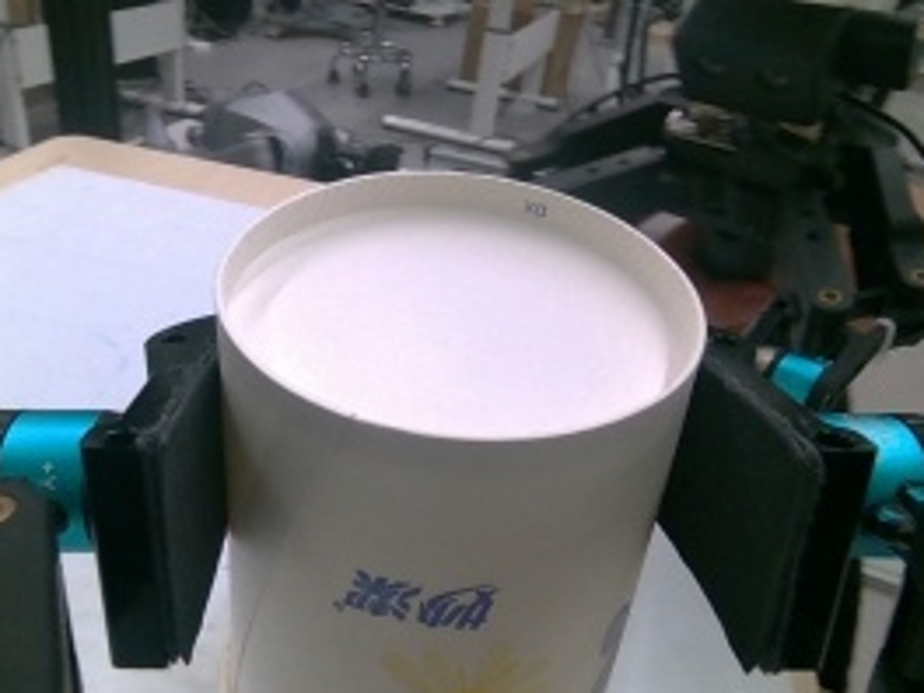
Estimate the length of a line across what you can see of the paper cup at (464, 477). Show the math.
Actual size ≈ 4.9 cm
Edges: (229, 477), (663, 477)
Size in the image = 663 − 229 = 434 px
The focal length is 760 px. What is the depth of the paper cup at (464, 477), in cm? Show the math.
Distance from the camera = focal length × actual size / size in the image = 760 × 4.9 / 434 = 8.6 cm
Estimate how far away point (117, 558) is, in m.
0.08
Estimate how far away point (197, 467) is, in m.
0.09
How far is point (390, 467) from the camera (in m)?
0.07
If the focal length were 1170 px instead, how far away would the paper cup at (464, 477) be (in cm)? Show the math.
Distance from the camera = focal length × actual size / size in the image = 1170 × 4.9 / 434 = 13.2 cm
